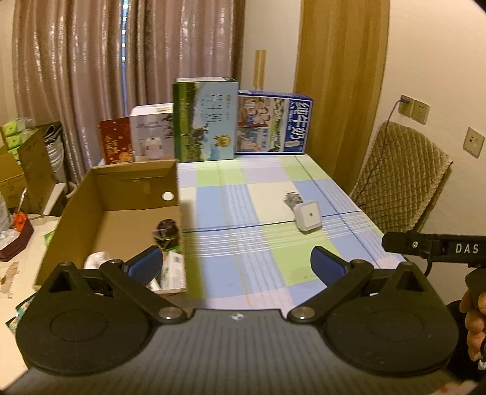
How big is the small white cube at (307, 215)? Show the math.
Physical size ≈ 6.8 cm
Opposite edges: (304, 201), (310, 230)
Size in the image = sqrt((310 - 304)^2 + (230 - 201)^2) = 30 px
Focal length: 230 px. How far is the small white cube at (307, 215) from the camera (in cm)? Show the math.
Distance = focal length * physical size / size in the image = 230 * 6.8 / 30 = 52.1 cm
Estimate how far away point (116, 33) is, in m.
1.075
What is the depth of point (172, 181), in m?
0.513
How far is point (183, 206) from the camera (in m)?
0.565
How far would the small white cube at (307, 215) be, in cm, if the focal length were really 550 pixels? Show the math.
Distance = focal length * physical size / size in the image = 550 * 6.8 / 30 = 124.7 cm
